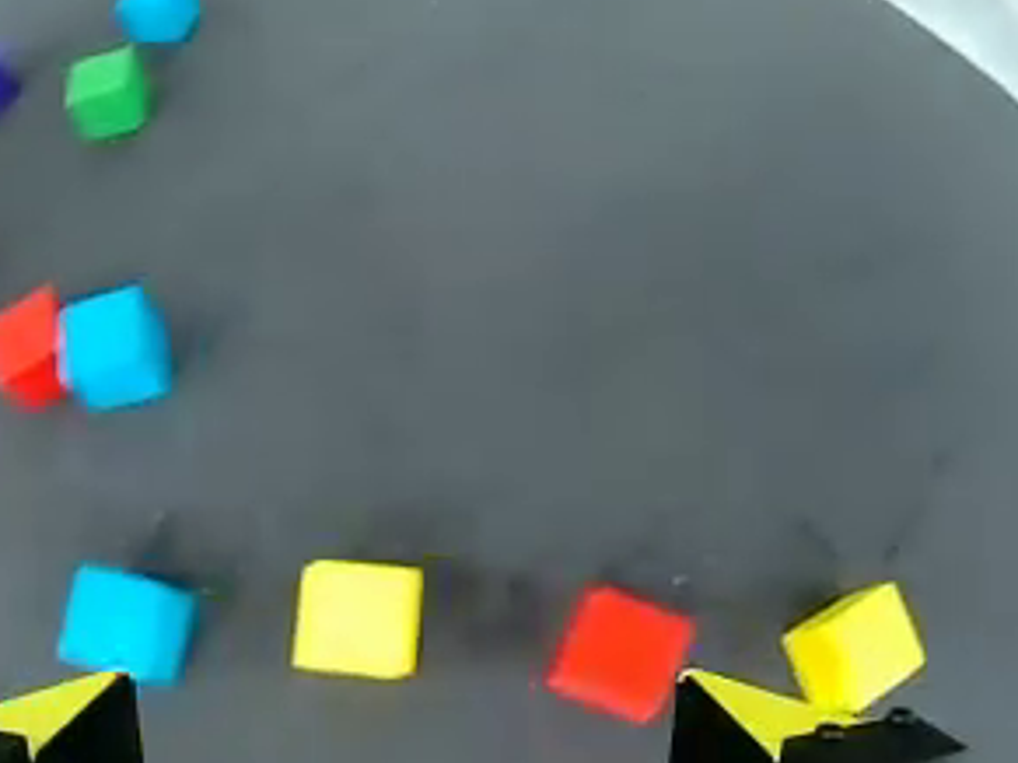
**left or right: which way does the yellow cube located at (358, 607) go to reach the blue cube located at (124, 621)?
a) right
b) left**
b)

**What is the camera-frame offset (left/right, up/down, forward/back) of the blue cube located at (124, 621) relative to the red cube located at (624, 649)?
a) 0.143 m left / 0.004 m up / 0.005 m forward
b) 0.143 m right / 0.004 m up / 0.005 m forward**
a)

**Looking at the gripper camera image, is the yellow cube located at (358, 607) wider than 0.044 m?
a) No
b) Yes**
a)

